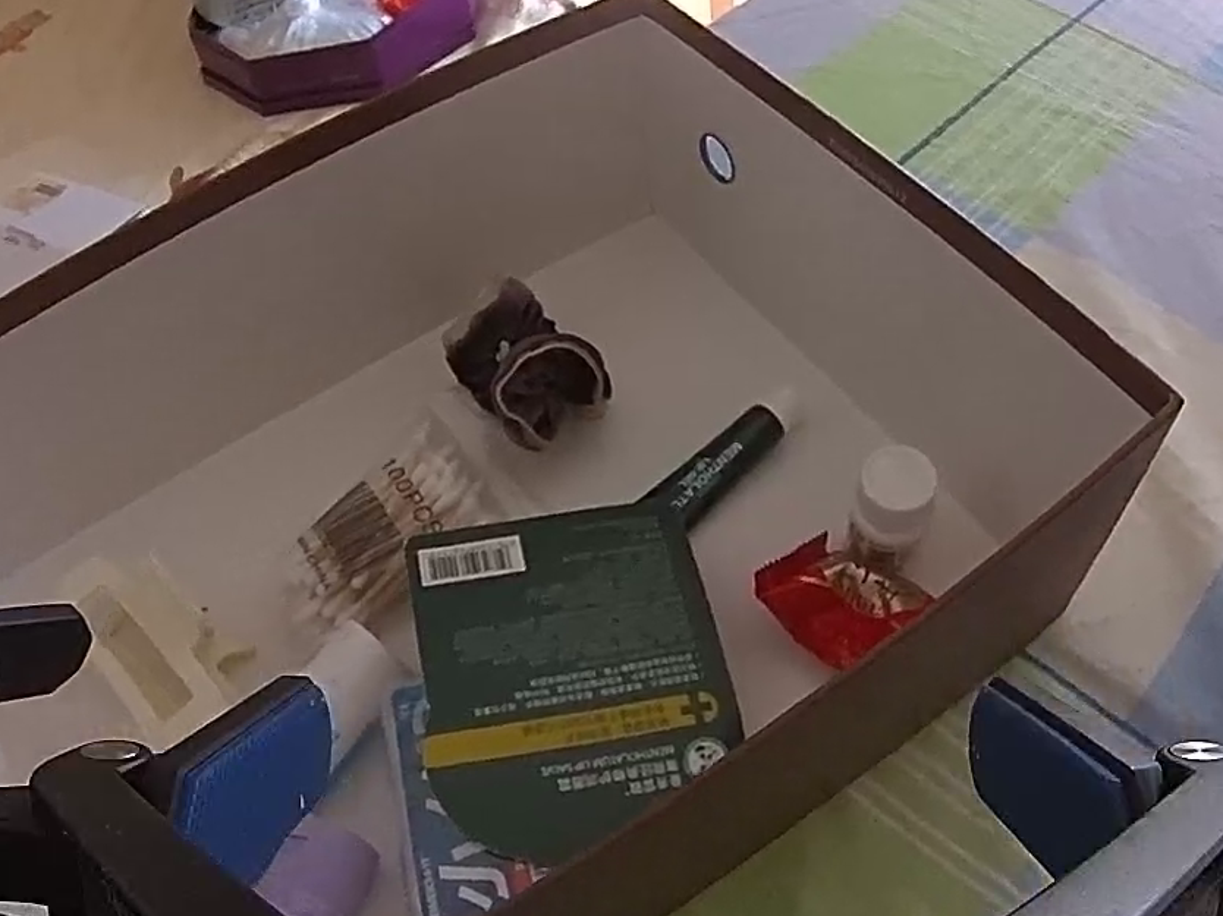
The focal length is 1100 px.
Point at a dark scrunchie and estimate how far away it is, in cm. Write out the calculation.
Location: (530, 365)
Edge pixels: (474, 311), (574, 416)
Span in the image = √((574 - 474)² + (416 - 311)²) = 145 px
Physical span ≈ 5.3 cm
Depth = focal length × physical span / span in the image = 1100 × 5.3 / 145 = 40.2 cm
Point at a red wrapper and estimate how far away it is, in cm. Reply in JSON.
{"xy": [842, 592], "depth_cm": 33.7}
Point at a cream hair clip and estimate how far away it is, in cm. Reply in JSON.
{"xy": [145, 651], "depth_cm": 33.7}
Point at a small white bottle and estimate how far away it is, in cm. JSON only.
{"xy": [889, 504], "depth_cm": 33.2}
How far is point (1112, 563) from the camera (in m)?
0.37
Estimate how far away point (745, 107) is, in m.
0.37
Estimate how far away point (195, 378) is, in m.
0.38
